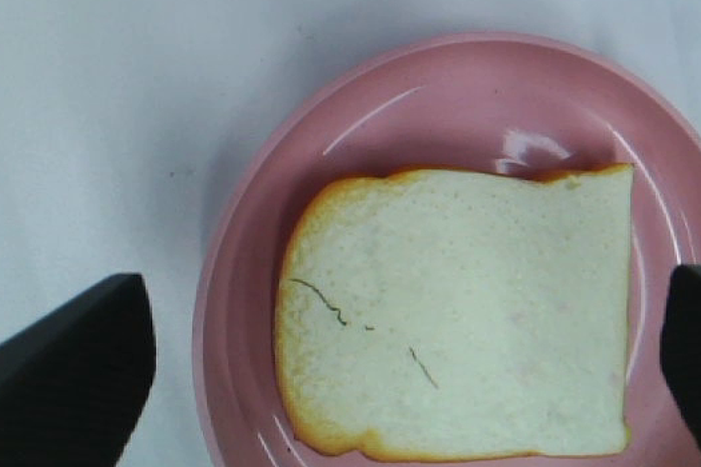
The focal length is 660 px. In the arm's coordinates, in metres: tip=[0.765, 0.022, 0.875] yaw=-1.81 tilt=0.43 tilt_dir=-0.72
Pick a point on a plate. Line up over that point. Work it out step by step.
Plate: pixel (492, 102)
Spot straight below the gripper: (332, 236)
Gap right in the picture ≈ 0.065 m
Gap up in the picture ≈ 0.051 m
Picture right, in the arm's axes = (cos(yaw), sin(yaw)) = (cos(-1.81), sin(-1.81)) = (-0.237, -0.972)
Picture up, in the arm's axes = (-sin(yaw), cos(yaw)) = (0.972, -0.237)
Move = gap right × picture right + gap up × picture up = 0.065 × (-0.237, -0.972) + 0.051 × (0.972, -0.237) = (0.034, -0.075) m
Target = tip + move = (0.765, 0.022) + (0.034, -0.075) = (0.799, -0.053) m
Distance to move = √(0.034² + (-0.075)²) = 0.082 m
Lined up to begin with (within 0.02 m)? 0.082 ≥ 0.02, so no
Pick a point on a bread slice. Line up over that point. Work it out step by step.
Bread slice: pixel (450, 324)
Spot straight below the gripper: (332, 236)
Gap right in the picture ≈ 0.043 m
Gap up in the picture ≈ -0.032 m
Picture right, in the arm's axes = (cos(yaw), sin(yaw)) = (cos(-1.81), sin(-1.81)) = (-0.237, -0.972)
Picture up, in the arm's axes = (-sin(yaw), cos(yaw)) = (0.972, -0.237)
Move = gap right × picture right + gap up × picture up = 0.043 × (-0.237, -0.972) + (-0.032) × (0.972, -0.237) = (-0.041, -0.034) m
Target = tip + move = (0.765, 0.022) + (-0.041, -0.034) = (0.724, -0.012) m
Distance to move = √((-0.041)² + (-0.034)²) = 0.053 m
Lined up to begin with (within 0.02 m)? 0.053 ≥ 0.02, so no
